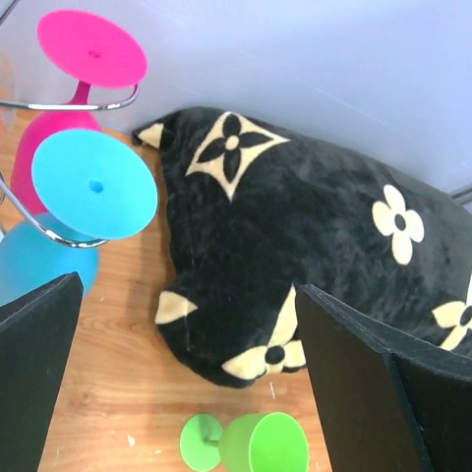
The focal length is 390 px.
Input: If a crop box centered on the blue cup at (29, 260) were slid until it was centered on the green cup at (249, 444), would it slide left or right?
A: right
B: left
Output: A
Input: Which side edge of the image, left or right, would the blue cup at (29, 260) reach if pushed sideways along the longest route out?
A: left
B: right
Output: B
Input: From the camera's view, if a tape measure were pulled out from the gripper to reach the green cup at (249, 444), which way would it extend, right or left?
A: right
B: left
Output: A
